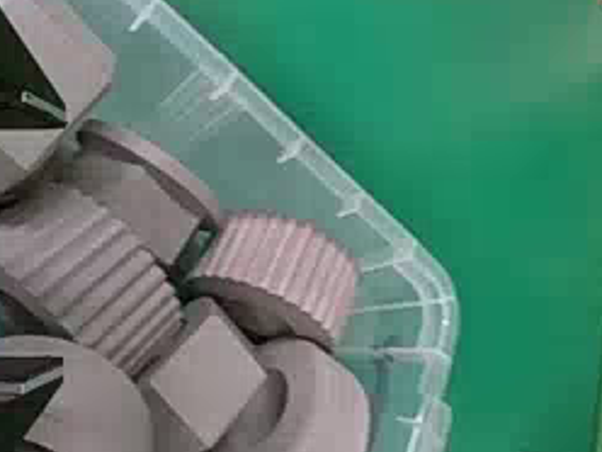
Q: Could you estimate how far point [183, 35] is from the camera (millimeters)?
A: Somewhere near 247 millimeters.
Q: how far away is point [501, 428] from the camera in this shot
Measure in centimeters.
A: Somewhere near 55.3 centimeters.
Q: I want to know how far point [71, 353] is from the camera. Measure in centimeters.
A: It's 20.9 centimeters away.
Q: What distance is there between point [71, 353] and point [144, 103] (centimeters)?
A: Around 14.2 centimeters.
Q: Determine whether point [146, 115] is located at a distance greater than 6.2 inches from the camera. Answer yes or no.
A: Yes.
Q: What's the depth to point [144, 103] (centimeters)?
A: About 28.6 centimeters from the camera.
